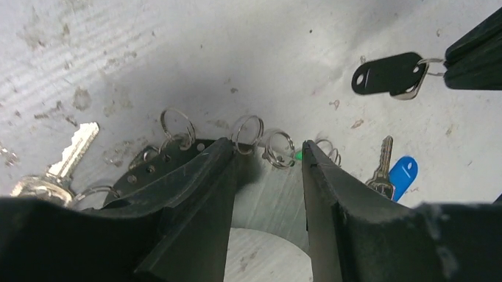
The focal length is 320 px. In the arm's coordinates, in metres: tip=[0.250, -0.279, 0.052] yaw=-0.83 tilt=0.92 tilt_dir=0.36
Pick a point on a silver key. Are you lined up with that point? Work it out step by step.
Silver key: at (46, 186)
Where the gripper would land if lowered straight down: (239, 134)
Error right in the picture ≈ -0.095 m
Error up in the picture ≈ -0.020 m
Picture right, in the arm's axes = (cos(yaw), sin(yaw)) = (cos(-0.83), sin(-0.83)) = (0.675, -0.738)
Picture up, in the arm's axes = (-sin(yaw), cos(yaw)) = (0.738, 0.675)
Move = error right · picture right + error up · picture up = -0.095 · (0.675, -0.738) + (-0.020) · (0.738, 0.675) = (-0.079, 0.057) m
Target = tip + move = (0.250, -0.279) + (-0.079, 0.057) = (0.171, -0.222) m
Distance to move = √((-0.079)² + 0.057²) = 0.097 m
Lined up (within 0.02 m)? 0.097 ≥ 0.02, so no
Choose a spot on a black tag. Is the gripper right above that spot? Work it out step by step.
Black tag: at (393, 75)
Where the gripper would land if lowered straight down: (239, 134)
Error right in the picture ≈ 0.066 m
Error up in the picture ≈ 0.033 m
Picture right, in the arm's axes = (cos(yaw), sin(yaw)) = (cos(-0.83), sin(-0.83)) = (0.675, -0.738)
Picture up, in the arm's axes = (-sin(yaw), cos(yaw)) = (0.738, 0.675)
Move = error right · picture right + error up · picture up = 0.066 · (0.675, -0.738) + 0.033 · (0.738, 0.675) = (0.069, -0.026) m
Target = tip + move = (0.250, -0.279) + (0.069, -0.026) = (0.319, -0.305) m
Distance to move = √(0.069² + (-0.026)²) = 0.074 m
Lined up (within 0.02 m)? 0.074 ≥ 0.02, so no
